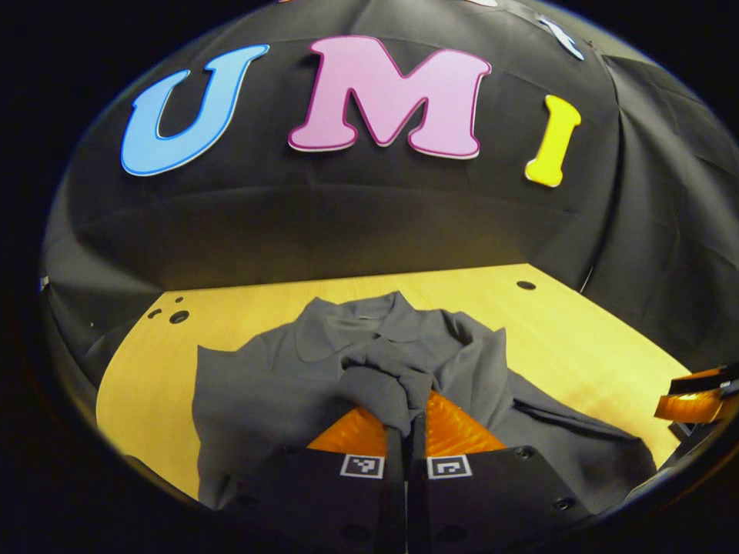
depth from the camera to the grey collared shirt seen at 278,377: 29.2 centimetres
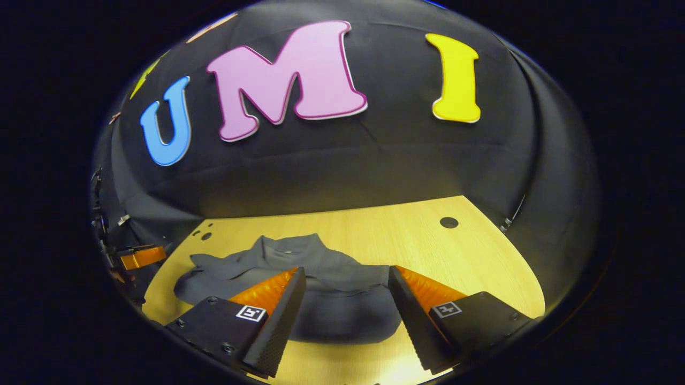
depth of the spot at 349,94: 29.5 centimetres
